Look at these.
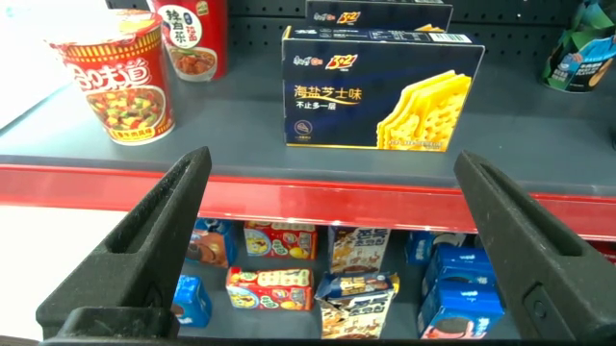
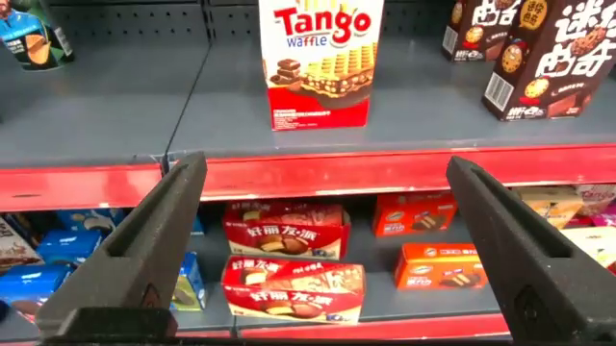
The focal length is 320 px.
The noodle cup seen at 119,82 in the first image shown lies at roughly 26.1 cm from the camera.
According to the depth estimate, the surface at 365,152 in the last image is 29.9 cm from the camera.
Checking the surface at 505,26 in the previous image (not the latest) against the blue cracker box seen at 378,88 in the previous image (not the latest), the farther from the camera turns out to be the surface at 505,26 in the previous image (not the latest).
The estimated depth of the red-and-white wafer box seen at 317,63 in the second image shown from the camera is 27.0 cm.
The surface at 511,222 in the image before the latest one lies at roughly 9.2 cm from the camera.
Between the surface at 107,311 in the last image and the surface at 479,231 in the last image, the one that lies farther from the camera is the surface at 479,231 in the last image.
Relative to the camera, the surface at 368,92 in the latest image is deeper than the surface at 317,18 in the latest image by 5.0 cm.
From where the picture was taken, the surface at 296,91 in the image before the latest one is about 27.1 cm away.
